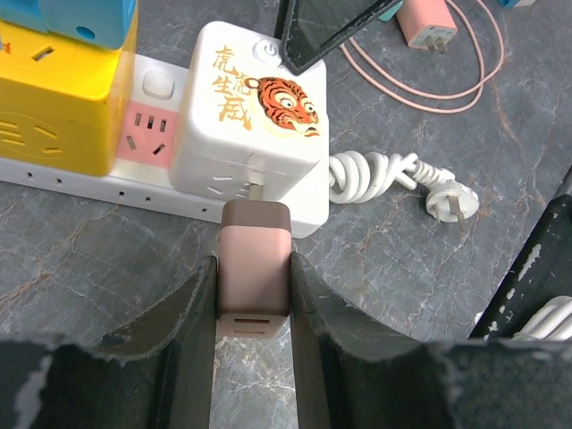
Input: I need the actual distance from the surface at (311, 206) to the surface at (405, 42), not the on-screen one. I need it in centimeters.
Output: about 22.5 cm
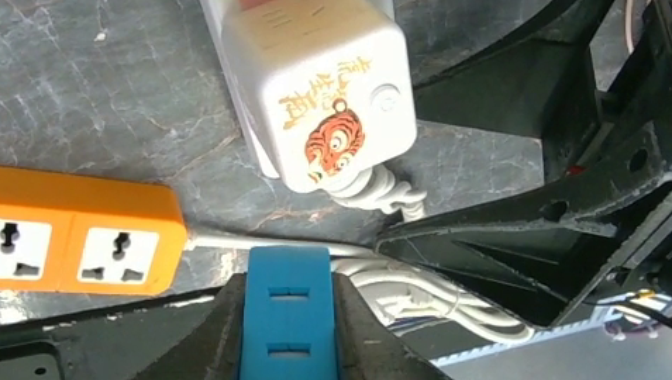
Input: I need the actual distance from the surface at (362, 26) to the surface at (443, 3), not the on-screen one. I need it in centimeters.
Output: about 12.3 cm
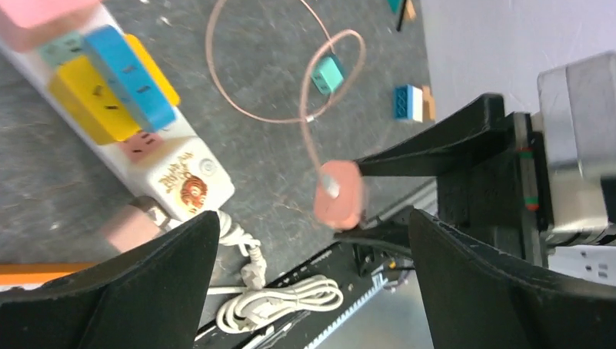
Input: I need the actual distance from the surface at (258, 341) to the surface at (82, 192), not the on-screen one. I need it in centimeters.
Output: about 27.4 cm
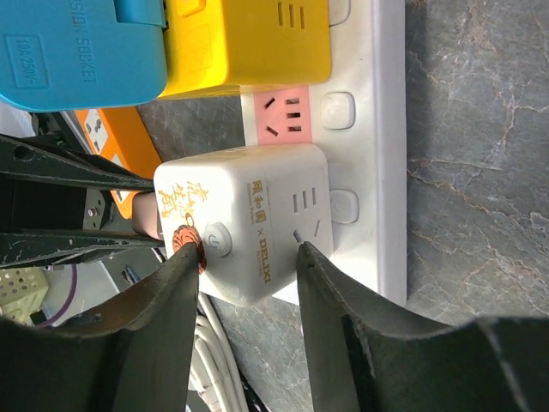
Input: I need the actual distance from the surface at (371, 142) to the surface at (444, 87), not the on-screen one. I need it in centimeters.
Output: about 3.9 cm
